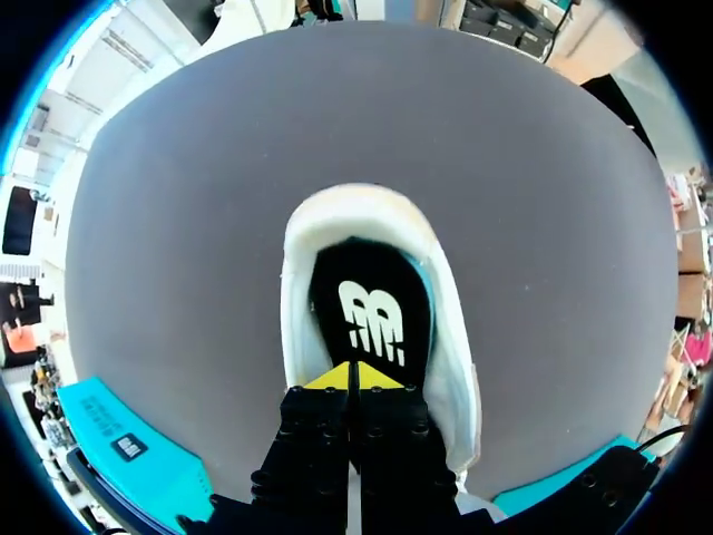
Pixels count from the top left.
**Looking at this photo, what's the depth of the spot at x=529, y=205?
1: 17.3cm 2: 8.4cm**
1: 17.3cm

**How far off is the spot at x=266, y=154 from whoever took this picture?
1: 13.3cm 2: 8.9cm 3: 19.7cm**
3: 19.7cm

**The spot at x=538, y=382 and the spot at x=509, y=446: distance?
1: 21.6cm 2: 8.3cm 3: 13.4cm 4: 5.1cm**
2: 8.3cm

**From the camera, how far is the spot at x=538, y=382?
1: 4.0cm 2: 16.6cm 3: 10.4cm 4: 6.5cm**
2: 16.6cm

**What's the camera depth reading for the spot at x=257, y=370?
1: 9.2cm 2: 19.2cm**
2: 19.2cm

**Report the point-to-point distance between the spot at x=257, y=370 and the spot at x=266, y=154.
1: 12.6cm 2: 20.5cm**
2: 20.5cm

